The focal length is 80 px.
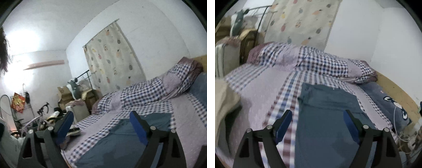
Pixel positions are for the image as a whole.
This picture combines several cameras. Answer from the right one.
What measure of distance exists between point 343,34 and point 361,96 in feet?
3.570

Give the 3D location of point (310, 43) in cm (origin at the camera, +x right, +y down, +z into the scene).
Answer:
(-11.9, -75.6, 114.8)

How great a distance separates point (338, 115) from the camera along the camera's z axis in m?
0.439

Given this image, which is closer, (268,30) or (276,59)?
(276,59)

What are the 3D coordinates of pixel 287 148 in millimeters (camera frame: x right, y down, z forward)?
(-106, 208, 201)

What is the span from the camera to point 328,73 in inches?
36.85

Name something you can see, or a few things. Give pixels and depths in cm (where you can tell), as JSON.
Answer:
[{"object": "dark blue pillow", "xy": [388, 102]}, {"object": "teal-blue shirt", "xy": [328, 116], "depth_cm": 41.3}, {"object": "bed", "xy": [257, 93], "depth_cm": 36.7}, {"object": "bunched checked quilt", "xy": [318, 63], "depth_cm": 85.5}]

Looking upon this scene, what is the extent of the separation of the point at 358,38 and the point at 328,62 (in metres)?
0.954

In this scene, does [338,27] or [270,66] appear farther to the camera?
[338,27]

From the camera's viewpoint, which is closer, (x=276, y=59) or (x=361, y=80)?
(x=276, y=59)

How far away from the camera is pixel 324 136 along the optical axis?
0.977 feet

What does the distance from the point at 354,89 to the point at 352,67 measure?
1.009 ft

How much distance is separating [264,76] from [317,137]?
0.578 m

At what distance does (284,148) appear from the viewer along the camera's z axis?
19.8cm

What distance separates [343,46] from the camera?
121.8cm

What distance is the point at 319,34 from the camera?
107.6 centimetres

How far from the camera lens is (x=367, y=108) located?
64.3 centimetres

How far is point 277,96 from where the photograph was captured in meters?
0.412
